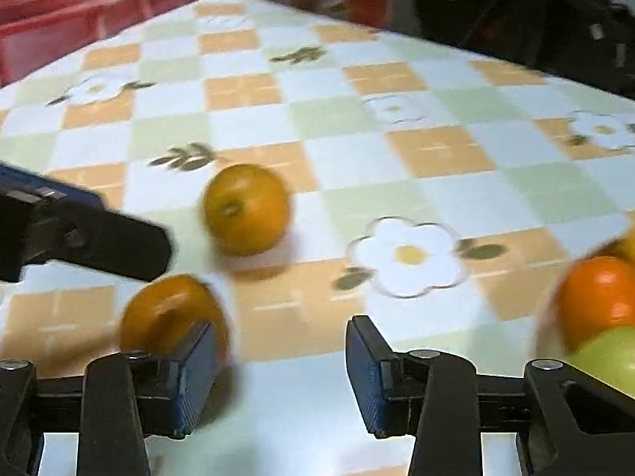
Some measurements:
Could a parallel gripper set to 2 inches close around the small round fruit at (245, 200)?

Yes

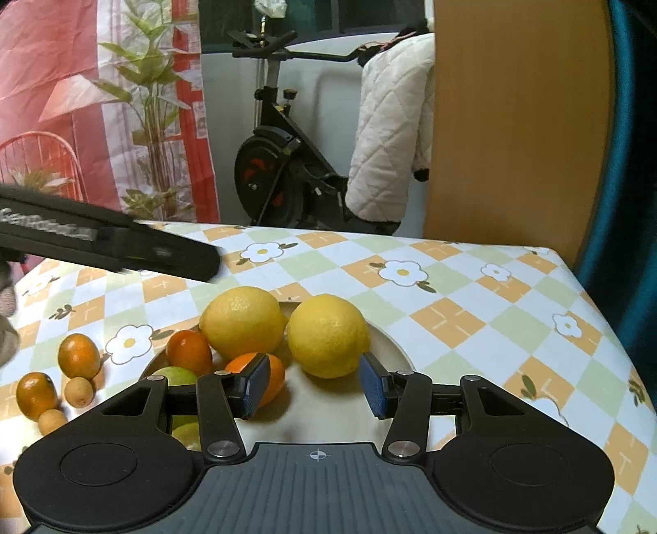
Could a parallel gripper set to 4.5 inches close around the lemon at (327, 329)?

Yes

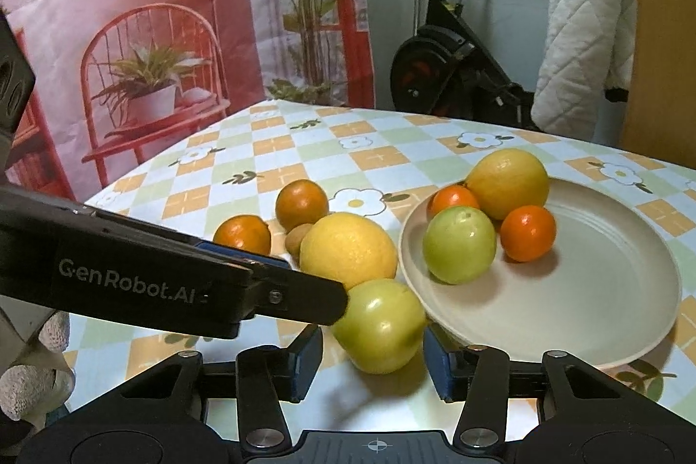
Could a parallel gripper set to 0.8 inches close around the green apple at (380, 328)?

No

